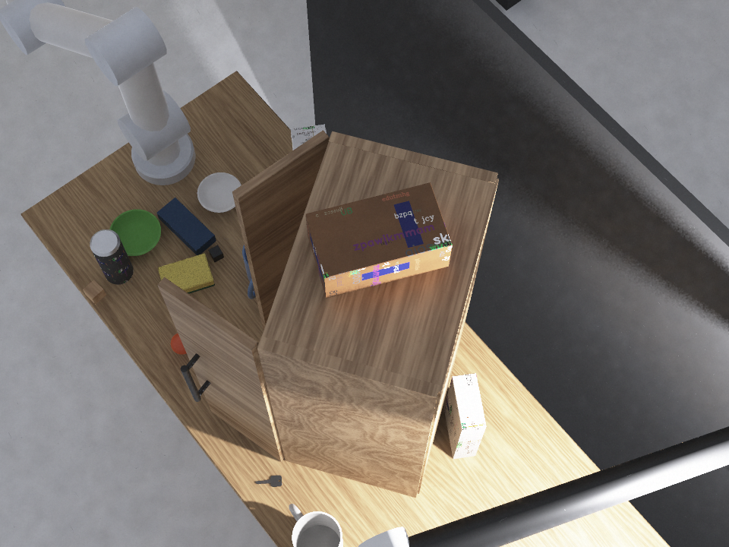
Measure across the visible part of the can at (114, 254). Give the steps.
Actual size ≈ 5.1 cm
Endpoints: (98, 263), (124, 250)
Size in the image = √((124 − 98)² + (263 − 250)²) = 29 px
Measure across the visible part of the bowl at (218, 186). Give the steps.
Actual size ≈ 7.9 cm
Endpoints: (212, 211), (223, 172)
Size in the image = √((223 − 212)² + (211 − 172)²) = 41 px
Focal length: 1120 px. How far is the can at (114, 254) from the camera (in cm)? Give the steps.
Distance = focal length × actual size / size in the image = 1120 × 5.1 / 29 = 197.0 cm
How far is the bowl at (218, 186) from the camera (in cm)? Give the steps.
Distance = focal length × actual size / size in the image = 1120 × 7.9 / 41 = 215.8 cm
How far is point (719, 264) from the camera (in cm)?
159.6
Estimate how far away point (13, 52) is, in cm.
326.4
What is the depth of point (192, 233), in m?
2.092
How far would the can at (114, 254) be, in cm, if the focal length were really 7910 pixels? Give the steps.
Distance = focal length × actual size / size in the image = 7910 × 5.1 / 29 = 1391.1 cm
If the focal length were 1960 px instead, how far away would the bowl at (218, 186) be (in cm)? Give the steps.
Distance = focal length × actual size / size in the image = 1960 × 7.9 / 41 = 377.7 cm
